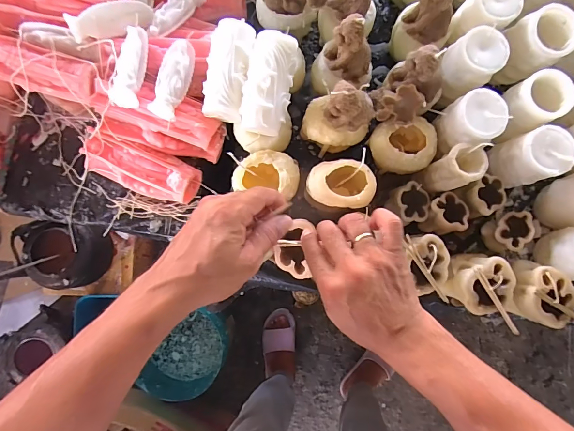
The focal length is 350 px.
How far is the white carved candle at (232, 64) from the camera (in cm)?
42.8
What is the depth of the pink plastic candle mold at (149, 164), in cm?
47.6
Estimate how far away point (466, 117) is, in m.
0.407
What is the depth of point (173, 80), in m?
0.416
